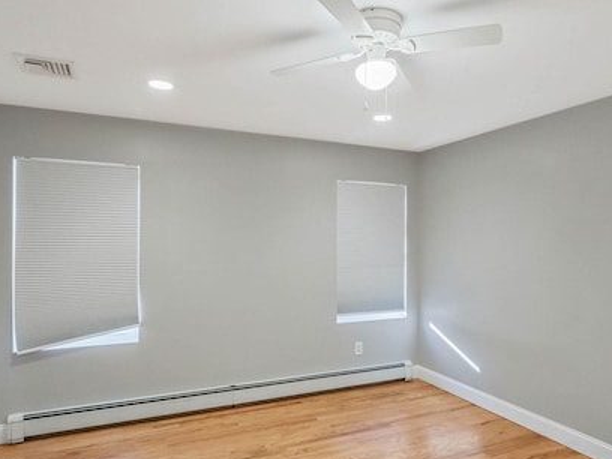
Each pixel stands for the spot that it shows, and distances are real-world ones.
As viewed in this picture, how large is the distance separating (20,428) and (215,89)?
9.17 feet

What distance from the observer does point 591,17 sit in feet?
5.70

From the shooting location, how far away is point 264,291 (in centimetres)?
397

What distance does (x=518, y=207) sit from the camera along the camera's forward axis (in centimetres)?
343

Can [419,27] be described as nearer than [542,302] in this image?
Yes

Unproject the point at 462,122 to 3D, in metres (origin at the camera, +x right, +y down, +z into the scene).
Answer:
(1.31, -0.90, 3.40)

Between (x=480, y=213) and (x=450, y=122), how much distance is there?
3.08ft

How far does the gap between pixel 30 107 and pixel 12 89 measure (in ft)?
1.38

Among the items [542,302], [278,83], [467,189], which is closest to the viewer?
[278,83]

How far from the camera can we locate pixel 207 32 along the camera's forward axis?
198cm

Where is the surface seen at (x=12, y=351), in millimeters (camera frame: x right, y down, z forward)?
(-2137, 886, 3247)

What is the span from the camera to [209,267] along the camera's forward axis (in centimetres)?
378

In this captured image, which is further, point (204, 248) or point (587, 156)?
point (204, 248)

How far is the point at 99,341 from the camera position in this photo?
348 centimetres

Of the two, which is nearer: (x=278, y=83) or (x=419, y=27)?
(x=419, y=27)

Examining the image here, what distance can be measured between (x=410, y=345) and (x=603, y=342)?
6.76ft

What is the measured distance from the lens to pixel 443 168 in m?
4.26

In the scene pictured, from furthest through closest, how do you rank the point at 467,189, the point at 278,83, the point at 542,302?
the point at 467,189
the point at 542,302
the point at 278,83

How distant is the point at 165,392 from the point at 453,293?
2768 mm

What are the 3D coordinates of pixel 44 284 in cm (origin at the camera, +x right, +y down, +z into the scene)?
(-196, 40, 331)

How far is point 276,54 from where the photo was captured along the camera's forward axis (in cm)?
219

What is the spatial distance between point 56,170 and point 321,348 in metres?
2.77

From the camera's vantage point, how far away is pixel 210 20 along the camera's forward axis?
1864 millimetres
